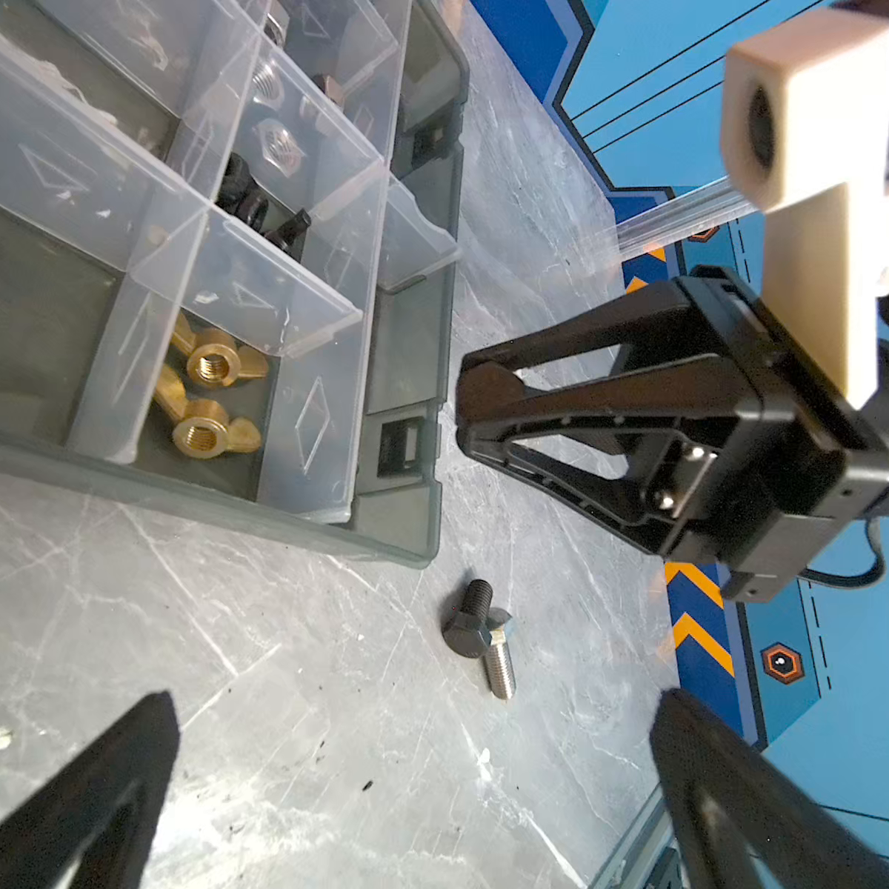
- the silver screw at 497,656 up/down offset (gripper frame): 0.161 metres down
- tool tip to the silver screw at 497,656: 0.228 metres
